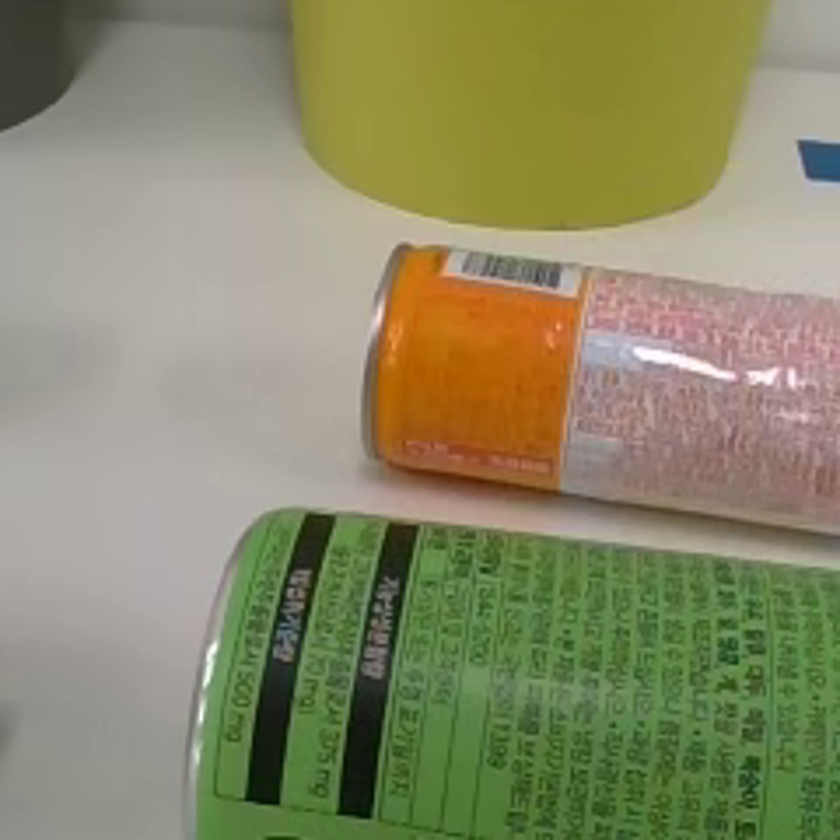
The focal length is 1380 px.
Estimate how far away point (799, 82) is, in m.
0.582
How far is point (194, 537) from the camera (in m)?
0.308
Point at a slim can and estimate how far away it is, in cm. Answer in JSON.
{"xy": [806, 411], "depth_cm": 29.1}
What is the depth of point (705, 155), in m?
0.464
